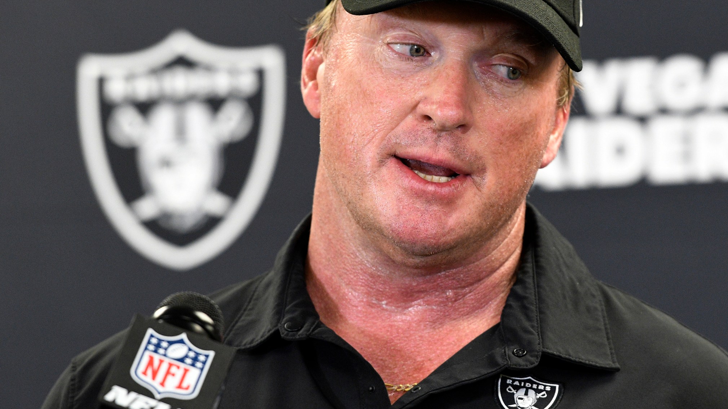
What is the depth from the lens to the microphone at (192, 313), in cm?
238.5
